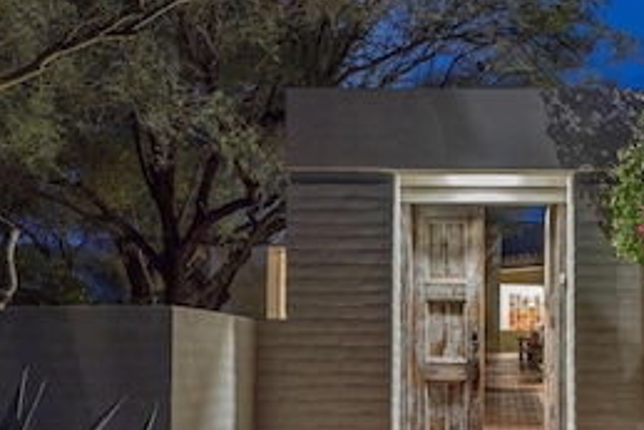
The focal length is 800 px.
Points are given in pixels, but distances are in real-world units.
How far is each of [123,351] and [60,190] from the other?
22.6 ft

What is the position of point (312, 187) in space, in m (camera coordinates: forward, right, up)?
(7.62, -0.05, 0.23)

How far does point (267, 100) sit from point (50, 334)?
254 inches

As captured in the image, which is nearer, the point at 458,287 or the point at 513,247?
the point at 458,287

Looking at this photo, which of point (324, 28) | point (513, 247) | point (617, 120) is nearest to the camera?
point (617, 120)

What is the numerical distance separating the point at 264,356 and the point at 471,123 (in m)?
2.80

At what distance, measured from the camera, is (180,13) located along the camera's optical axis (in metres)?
10.2

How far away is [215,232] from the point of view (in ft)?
44.1

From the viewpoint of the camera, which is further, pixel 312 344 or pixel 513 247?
pixel 513 247

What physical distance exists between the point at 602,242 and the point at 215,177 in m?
6.78

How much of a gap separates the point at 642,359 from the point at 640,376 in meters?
0.16

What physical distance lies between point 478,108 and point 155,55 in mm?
3608

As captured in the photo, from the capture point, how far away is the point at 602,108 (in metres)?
7.15

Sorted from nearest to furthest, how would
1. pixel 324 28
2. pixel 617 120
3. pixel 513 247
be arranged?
pixel 617 120, pixel 324 28, pixel 513 247

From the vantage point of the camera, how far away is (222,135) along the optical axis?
386 inches

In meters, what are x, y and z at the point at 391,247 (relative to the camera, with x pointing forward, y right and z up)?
(7.40, 0.65, -0.30)

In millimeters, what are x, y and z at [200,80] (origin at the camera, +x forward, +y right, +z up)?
(11047, -1425, 1625)

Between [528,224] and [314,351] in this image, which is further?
[528,224]

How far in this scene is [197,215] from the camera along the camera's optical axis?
1194cm

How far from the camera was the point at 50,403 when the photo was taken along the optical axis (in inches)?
213

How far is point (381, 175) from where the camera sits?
7515 millimetres

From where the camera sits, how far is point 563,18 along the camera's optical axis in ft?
32.6

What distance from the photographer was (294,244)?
7534 millimetres
